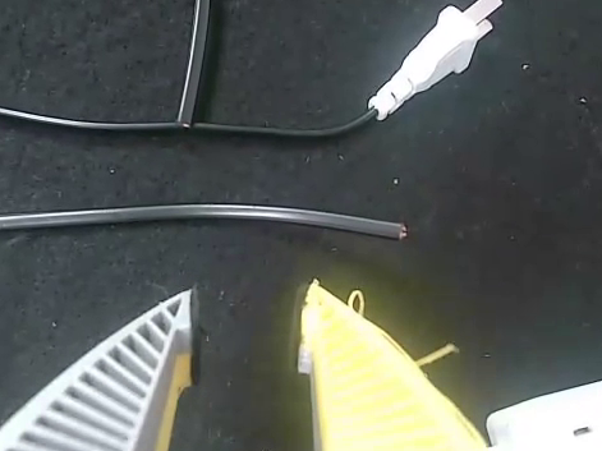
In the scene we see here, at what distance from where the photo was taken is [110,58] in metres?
0.192

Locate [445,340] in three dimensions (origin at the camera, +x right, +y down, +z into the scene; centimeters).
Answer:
(4.3, 3.4, 17.8)

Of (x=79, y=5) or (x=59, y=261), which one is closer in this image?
(x=59, y=261)

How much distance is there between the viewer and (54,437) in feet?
0.264

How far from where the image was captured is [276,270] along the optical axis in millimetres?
177

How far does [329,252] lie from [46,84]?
106mm

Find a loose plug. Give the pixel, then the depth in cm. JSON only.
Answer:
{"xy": [437, 45], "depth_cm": 19.4}

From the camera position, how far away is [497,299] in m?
0.185

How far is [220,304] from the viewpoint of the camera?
0.170 meters

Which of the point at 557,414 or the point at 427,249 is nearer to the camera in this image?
the point at 557,414

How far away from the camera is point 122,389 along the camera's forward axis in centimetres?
9.1

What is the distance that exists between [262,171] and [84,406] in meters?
0.112

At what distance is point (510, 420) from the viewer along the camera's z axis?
0.538ft

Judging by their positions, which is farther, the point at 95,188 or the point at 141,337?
the point at 95,188

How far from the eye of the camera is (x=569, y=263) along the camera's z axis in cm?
19.3

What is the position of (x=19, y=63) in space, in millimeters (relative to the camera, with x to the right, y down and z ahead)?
(-92, -53, 186)

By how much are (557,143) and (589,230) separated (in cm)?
3.2

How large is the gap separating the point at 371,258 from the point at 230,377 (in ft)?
0.185
